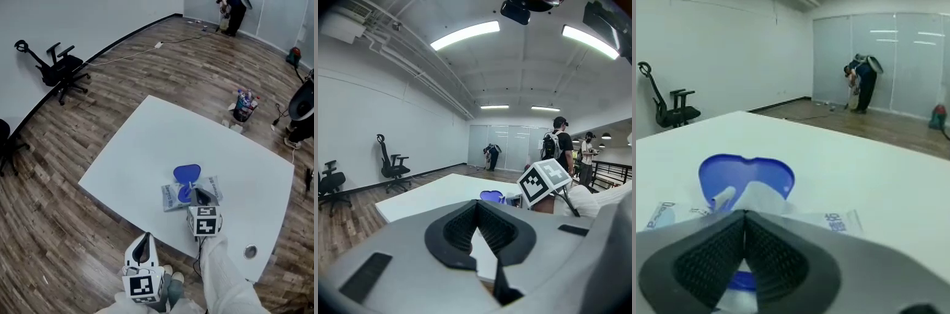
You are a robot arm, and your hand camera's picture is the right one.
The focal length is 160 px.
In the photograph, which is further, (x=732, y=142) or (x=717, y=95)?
(x=717, y=95)

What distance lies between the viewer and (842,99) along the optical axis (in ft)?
14.12

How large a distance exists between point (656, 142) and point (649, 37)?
2284 millimetres

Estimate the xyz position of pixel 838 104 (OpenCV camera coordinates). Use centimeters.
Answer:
(123.4, -135.9, 436.3)

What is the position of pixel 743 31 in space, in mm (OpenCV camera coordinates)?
(-778, -2284, 2383)

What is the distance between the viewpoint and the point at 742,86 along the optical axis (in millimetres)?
2800

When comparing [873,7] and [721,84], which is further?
[873,7]

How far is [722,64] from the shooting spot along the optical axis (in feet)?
7.59

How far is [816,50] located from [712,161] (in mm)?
4886

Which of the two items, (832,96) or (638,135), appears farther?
(832,96)

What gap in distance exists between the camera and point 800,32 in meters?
3.64

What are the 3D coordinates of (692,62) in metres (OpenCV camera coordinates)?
(-1.436, -1.396, 1.878)

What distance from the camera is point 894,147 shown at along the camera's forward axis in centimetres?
38.4

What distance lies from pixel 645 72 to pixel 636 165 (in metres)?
1.97

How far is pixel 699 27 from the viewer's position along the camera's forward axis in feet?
5.74

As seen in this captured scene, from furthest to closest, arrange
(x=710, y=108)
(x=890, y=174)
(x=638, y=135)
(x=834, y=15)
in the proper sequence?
(x=834, y=15) → (x=710, y=108) → (x=638, y=135) → (x=890, y=174)

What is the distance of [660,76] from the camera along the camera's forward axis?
157.9 centimetres

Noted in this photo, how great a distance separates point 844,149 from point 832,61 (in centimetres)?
447.6

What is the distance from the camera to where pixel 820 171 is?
28.7cm

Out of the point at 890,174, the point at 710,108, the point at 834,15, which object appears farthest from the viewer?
the point at 834,15

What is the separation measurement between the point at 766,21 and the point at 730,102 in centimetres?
192.7

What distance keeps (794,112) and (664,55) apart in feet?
8.65

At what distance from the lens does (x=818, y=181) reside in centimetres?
26.4
